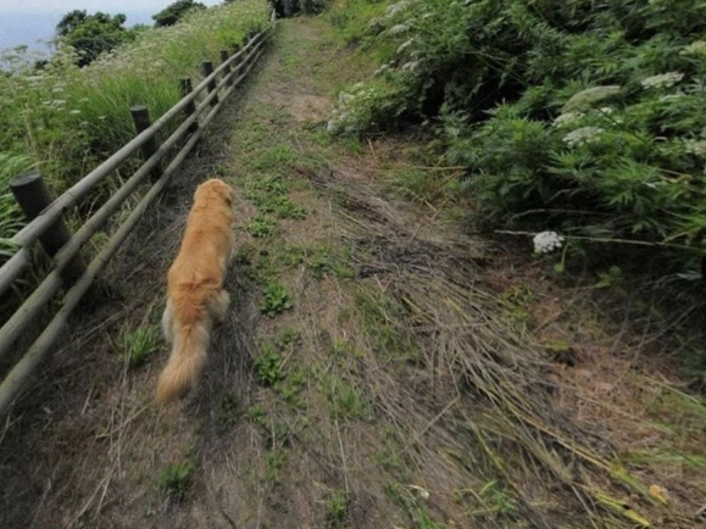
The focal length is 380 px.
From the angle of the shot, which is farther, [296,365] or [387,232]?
[387,232]

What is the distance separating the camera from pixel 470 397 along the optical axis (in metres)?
2.16

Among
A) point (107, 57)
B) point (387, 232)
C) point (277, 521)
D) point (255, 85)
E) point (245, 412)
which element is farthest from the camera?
point (255, 85)

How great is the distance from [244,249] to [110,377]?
140cm

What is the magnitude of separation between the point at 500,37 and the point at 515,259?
2725 mm

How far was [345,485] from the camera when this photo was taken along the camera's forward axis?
1.84 m

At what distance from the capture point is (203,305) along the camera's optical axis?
6.75 feet

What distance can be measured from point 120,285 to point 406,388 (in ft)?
7.24

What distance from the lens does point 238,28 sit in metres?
11.1

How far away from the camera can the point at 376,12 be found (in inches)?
373

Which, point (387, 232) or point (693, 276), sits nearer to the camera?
point (693, 276)

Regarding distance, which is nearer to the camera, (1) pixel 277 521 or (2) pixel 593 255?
(1) pixel 277 521

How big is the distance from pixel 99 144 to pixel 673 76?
16.0 feet

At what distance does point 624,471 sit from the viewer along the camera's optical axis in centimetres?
174

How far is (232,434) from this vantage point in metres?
2.06

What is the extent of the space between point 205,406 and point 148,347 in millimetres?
594

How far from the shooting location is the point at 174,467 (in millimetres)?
1907

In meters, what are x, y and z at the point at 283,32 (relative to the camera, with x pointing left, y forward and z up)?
(2.78, 15.39, 9.30)

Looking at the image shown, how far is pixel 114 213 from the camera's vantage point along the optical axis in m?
3.27

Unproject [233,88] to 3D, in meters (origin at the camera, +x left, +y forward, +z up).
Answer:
(2.33, 7.49, 3.44)

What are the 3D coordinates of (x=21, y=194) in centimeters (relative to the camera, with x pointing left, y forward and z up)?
(184, 213, 39)

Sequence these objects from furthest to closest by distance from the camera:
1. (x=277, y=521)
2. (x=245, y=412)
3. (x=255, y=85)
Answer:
(x=255, y=85)
(x=245, y=412)
(x=277, y=521)

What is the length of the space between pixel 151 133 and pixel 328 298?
2.40 m
